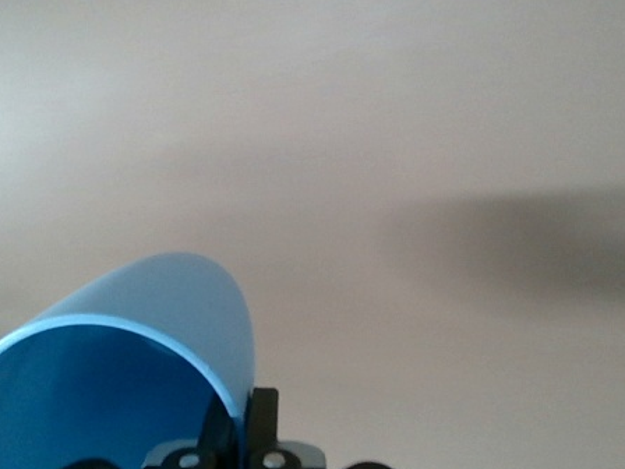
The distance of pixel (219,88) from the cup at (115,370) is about 28.1 cm.
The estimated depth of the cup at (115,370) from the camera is 21.2 cm.
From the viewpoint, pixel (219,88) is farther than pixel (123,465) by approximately 24.3 cm.
